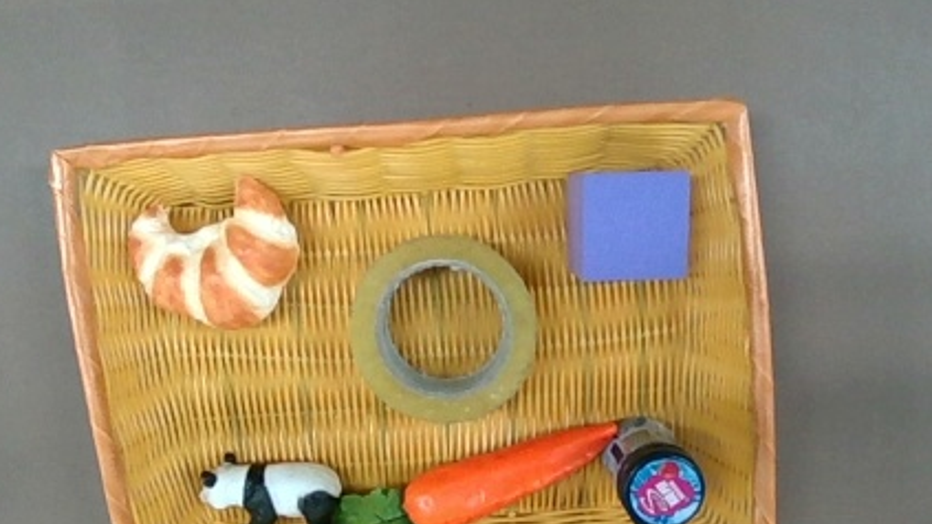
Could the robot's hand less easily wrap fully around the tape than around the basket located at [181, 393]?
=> no
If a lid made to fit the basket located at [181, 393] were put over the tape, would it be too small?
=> no
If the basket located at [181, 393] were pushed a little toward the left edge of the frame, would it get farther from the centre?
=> yes
